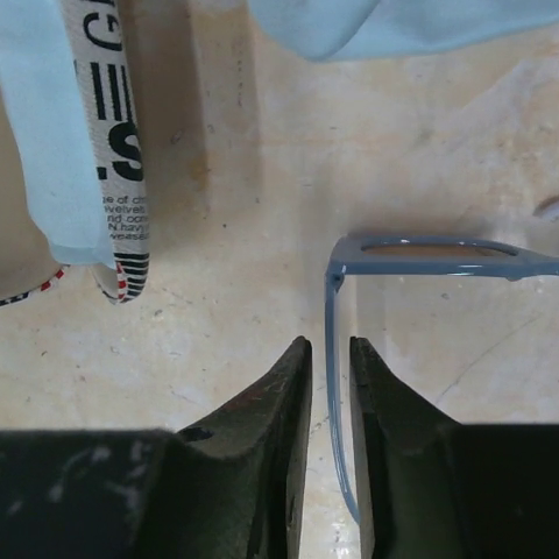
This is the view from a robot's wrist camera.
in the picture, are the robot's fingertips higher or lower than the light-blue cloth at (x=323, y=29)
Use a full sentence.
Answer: The robot's fingertips are lower in the picture.
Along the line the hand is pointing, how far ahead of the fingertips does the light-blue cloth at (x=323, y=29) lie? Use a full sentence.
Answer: The forward distance from the fingertips along the gripper's pointing direction to the light-blue cloth at (x=323, y=29) is 83mm.
